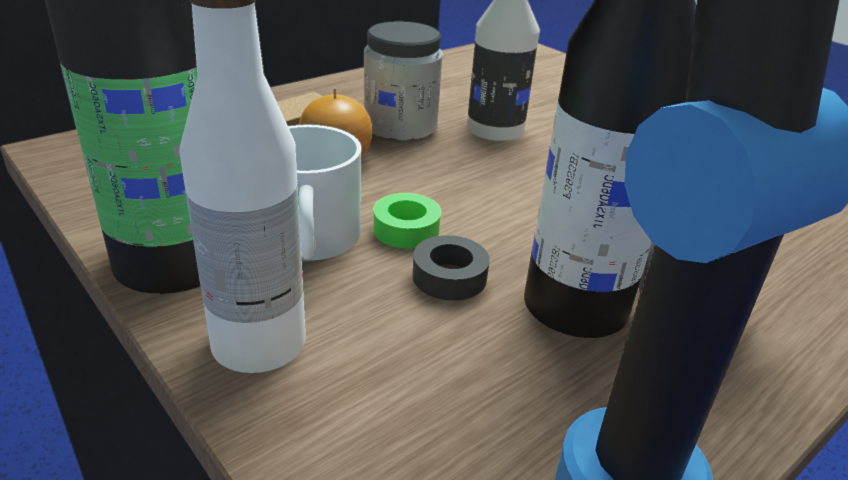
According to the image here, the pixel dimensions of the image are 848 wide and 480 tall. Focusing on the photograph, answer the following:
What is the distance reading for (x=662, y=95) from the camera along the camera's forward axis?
0.362 m

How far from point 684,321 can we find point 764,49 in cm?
10.5

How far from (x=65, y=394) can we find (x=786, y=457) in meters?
0.997

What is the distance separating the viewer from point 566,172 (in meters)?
0.405

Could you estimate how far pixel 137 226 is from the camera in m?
0.439

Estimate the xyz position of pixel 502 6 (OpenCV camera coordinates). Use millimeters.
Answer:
(76, -225, 651)

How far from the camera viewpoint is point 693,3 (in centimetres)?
35.8

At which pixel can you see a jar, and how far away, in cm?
[402,80], 65.1 cm

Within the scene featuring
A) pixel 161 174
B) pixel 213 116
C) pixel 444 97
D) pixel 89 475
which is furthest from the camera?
pixel 89 475

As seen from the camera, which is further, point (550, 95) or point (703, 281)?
point (550, 95)

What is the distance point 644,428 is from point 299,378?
20.7 centimetres

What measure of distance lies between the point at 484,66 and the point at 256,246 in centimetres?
38.9

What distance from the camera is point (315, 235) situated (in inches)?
19.74

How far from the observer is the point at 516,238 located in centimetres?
55.5

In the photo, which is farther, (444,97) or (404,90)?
(444,97)

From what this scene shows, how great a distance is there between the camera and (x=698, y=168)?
0.735ft

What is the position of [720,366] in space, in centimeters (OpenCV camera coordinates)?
(12.0, 5.1, 27.3)

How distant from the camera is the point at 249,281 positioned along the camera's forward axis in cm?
37.4
